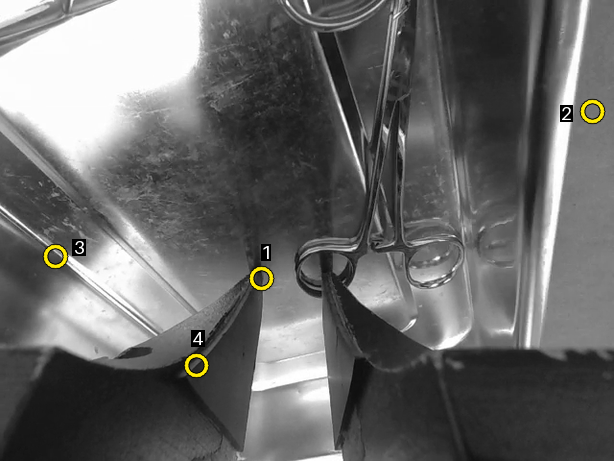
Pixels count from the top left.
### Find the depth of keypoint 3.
14 centimeters

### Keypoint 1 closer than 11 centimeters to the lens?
No

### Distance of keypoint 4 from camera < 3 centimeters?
No

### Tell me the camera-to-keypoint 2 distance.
11 centimeters

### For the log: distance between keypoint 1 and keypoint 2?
12 centimeters

